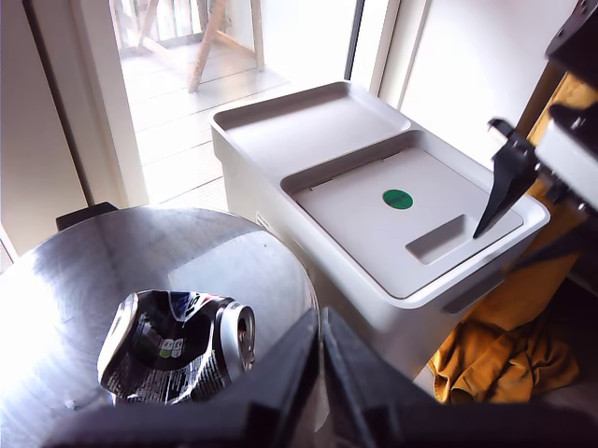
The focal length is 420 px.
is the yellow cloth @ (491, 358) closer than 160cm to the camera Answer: Yep.
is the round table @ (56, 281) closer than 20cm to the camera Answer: Nope.
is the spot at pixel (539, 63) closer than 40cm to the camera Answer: Nope.
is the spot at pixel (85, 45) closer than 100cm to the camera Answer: Yep.
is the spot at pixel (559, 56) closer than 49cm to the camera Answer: Yep.
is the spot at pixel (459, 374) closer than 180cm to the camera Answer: Yep.
